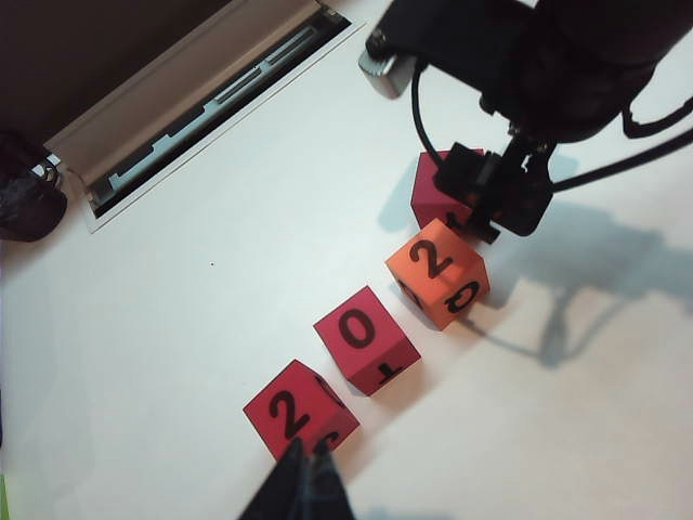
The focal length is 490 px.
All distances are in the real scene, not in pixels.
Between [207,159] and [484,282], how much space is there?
1.153 feet

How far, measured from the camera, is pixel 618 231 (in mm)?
367

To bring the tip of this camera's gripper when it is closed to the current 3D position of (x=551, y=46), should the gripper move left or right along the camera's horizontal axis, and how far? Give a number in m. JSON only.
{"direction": "right", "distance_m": 0.092}

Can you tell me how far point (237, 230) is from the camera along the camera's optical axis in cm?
49.2

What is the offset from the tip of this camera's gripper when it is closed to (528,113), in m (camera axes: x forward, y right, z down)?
(0.147, 0.094, -0.111)

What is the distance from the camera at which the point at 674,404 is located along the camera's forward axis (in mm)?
306

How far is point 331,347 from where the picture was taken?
344 mm

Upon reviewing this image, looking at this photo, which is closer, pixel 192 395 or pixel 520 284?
pixel 520 284

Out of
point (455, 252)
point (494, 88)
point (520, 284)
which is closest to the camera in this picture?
point (494, 88)

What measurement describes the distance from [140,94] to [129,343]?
0.307m

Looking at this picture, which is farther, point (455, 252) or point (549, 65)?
point (455, 252)

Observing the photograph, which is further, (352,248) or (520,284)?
(352,248)

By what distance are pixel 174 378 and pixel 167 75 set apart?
371 mm

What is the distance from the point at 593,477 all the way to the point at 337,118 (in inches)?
15.43

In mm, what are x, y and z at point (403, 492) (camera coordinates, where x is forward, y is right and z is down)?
(334, 32, 156)

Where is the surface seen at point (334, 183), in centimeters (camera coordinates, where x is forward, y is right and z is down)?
(47.9, -2.1, -7.6)

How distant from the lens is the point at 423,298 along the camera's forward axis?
1.111ft

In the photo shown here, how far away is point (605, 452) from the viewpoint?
0.306 m

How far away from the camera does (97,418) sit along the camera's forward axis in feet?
1.450

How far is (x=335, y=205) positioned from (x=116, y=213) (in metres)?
0.271

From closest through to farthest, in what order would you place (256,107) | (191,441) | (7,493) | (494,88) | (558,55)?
(558,55) → (494,88) → (191,441) → (7,493) → (256,107)

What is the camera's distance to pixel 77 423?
17.58 inches

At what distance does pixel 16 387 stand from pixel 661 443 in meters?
0.557

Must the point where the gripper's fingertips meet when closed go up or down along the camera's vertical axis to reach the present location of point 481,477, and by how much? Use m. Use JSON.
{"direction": "down", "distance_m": 0.103}

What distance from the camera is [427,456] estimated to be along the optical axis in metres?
0.339

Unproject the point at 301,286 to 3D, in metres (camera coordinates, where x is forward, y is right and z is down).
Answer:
(0.436, -0.048, 0.022)

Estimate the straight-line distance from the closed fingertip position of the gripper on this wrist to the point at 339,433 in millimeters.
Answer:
268
